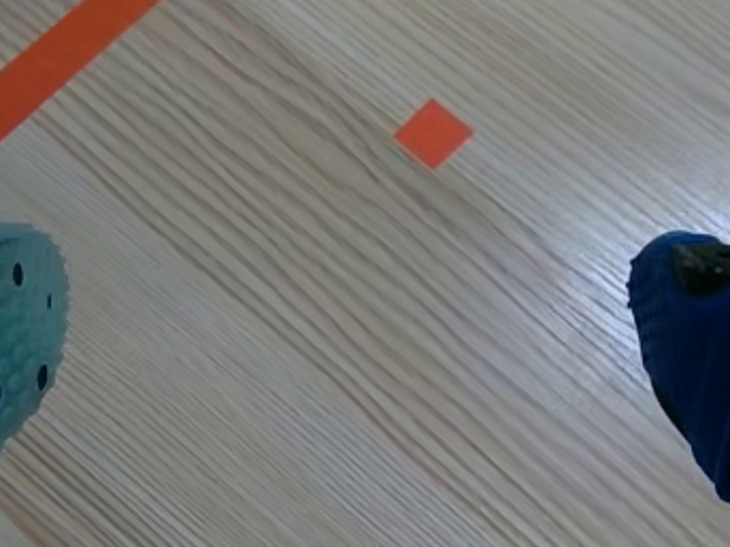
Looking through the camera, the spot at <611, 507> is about 9.8 inches away.
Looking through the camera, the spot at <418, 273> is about 10.7 inches away.
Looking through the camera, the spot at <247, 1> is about 11.9 inches away.
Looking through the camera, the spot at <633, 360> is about 10.4 inches away.
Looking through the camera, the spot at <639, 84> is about 11.5 inches away.
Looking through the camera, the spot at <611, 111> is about 11.4 inches away.
